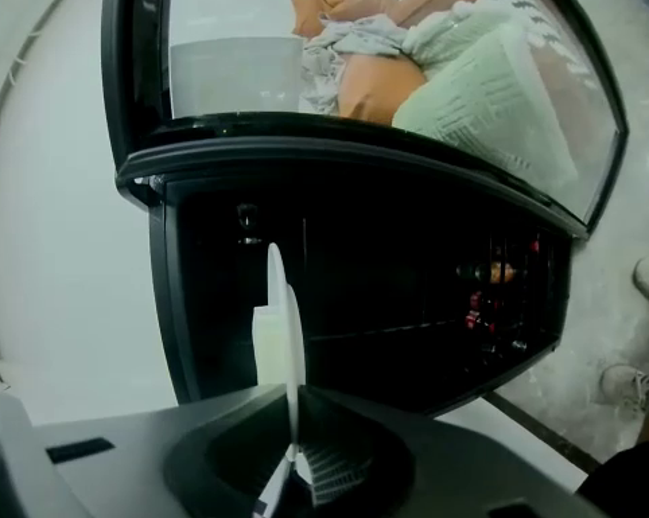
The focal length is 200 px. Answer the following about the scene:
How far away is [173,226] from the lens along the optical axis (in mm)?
173

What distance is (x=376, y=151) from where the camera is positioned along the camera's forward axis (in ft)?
0.564

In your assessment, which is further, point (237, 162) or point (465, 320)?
point (465, 320)

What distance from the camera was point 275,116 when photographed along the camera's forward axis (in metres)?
0.147

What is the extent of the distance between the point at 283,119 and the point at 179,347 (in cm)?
24.1

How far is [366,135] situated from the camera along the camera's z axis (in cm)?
17.0

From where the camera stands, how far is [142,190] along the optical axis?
0.150 meters

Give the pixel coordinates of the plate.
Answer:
[280, 333]

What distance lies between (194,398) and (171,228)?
7.68 inches

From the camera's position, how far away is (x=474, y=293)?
0.575m

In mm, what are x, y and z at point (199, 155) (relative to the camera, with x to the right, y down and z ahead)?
(-92, -83, 133)

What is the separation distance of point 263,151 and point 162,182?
0.378ft

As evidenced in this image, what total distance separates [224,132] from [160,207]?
0.103m

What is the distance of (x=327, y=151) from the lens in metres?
0.161

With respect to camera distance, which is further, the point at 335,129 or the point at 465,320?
the point at 465,320

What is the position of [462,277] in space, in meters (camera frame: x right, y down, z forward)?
(0.424, 0.046, 0.570)

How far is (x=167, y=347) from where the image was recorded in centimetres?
16.7
